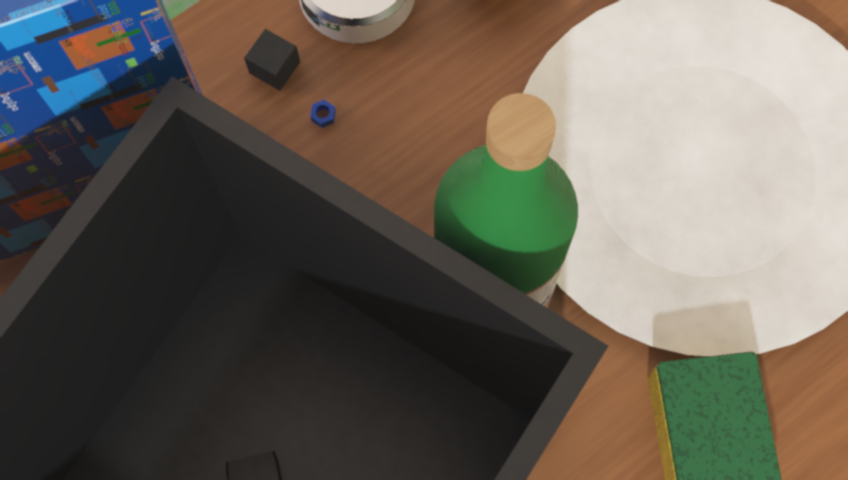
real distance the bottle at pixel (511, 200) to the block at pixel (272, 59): 31.9 cm
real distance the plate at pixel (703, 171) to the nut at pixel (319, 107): 27.0 cm
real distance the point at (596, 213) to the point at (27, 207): 37.2 cm
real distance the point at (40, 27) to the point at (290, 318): 28.9 cm
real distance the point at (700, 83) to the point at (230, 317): 36.5 cm
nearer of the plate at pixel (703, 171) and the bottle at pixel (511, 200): The bottle
